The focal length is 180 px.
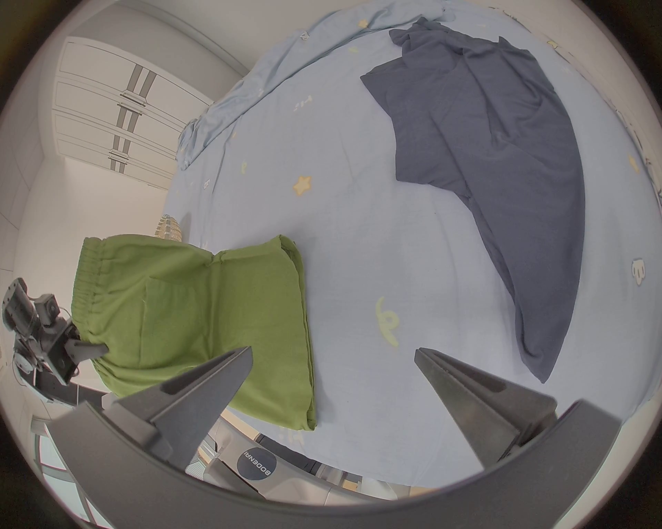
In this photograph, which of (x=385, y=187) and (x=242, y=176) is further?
(x=242, y=176)

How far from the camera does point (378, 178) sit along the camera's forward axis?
0.202 metres

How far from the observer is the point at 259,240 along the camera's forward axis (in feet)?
0.960

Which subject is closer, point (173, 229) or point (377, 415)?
point (377, 415)

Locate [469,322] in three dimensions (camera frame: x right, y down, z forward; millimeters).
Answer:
(129, 54, 134)

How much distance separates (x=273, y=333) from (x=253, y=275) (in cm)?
9.7

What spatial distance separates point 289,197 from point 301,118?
192mm

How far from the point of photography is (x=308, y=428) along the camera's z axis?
0.589ft

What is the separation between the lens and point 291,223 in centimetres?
26.0

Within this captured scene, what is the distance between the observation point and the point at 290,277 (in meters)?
0.237

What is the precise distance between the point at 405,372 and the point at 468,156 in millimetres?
231

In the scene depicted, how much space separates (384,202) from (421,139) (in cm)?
9.4

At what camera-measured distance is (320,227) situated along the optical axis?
23.4 centimetres

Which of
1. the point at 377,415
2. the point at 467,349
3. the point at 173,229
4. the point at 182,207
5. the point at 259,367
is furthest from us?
the point at 182,207

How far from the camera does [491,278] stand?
13.0 cm

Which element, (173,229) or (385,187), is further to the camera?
(173,229)

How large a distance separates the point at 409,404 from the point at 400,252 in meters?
0.162

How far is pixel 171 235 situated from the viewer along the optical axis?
0.446 metres

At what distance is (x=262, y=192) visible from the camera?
1.026 feet

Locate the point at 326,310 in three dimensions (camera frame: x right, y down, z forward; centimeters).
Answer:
(-0.5, 5.6, 21.1)

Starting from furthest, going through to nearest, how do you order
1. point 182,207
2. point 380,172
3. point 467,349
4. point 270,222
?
1. point 182,207
2. point 270,222
3. point 380,172
4. point 467,349

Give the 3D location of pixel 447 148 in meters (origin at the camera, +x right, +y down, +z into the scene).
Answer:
(0.129, -0.128, 0.153)

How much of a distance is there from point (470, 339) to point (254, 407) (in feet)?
1.007
